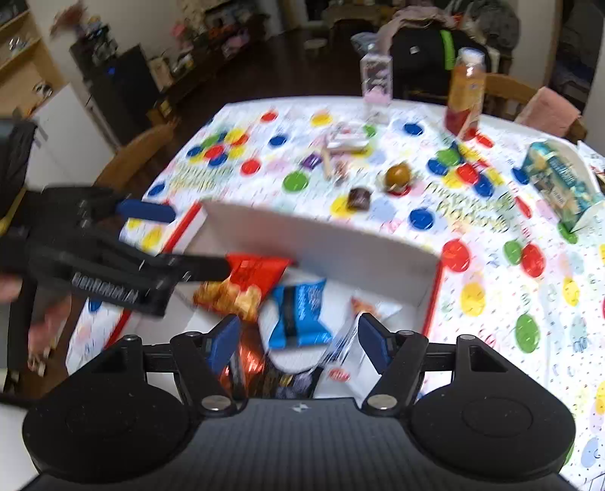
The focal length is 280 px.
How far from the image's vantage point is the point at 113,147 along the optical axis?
1801 mm

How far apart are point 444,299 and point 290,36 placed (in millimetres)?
4495

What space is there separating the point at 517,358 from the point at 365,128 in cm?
47.5

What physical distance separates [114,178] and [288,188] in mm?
494

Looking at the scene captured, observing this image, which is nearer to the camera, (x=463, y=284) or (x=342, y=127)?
(x=463, y=284)

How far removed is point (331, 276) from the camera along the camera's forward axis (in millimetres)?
338

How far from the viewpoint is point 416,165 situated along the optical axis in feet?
1.43

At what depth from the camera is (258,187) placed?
1.529 ft

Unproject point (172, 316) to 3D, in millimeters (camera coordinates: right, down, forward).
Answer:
(-155, 80, 317)

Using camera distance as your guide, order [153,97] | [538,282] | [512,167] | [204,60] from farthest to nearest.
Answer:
[204,60], [153,97], [512,167], [538,282]

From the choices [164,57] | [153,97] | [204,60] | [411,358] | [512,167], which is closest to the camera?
[411,358]

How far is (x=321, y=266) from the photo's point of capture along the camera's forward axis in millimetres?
329

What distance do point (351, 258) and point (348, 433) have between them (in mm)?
249

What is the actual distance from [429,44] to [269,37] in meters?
3.31

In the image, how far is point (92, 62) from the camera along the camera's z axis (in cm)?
140.3

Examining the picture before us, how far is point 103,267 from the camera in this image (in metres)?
0.11

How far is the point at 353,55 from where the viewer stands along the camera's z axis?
2.49 metres

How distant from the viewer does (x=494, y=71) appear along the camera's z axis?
4.058ft

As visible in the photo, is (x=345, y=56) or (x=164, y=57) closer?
(x=164, y=57)

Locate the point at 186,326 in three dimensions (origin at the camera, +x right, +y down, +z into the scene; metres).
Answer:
(-0.150, 0.099, 0.346)

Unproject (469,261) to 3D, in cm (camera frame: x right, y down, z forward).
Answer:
(22.5, 1.3, 32.6)

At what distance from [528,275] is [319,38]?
395.1 cm

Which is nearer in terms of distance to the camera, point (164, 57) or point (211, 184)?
point (211, 184)
